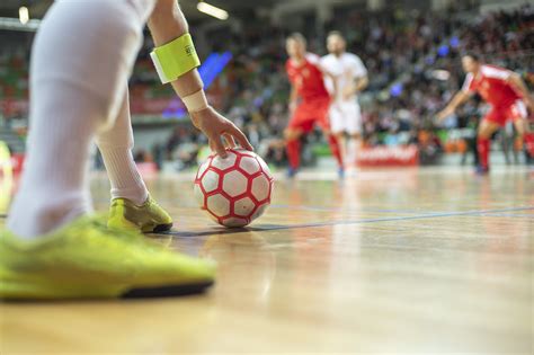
what's the real distance pixel x=38, y=192 to the neon yellow shoe at x=139, y=216
Answer in m. Around 0.94 m.
I'm checking: the neon yellow shoe at x=139, y=216 further than 1 m from the camera? Answer yes or no. Yes
How far back from the lens is pixel x=125, y=166 (m)? Maybe 3.01 m.
How far is the long white sock at x=122, y=158 from me, looking through this camera (m)? 3.00 m or so.
How far does the futsal ball at x=233, y=187 lie from the point of view of this shot (m)? 3.25 m, roughly.
How far from the camera would you say pixel x=34, y=177 is (m)? I'd estimate 2.10 m.
What's the distance between the futsal ball at x=233, y=187 and the long white sock at x=122, y=158 (m)? My estimate is 0.40 m.
Estimate depth: pixel x=38, y=192. Answer in m. It's 2.09 m away.
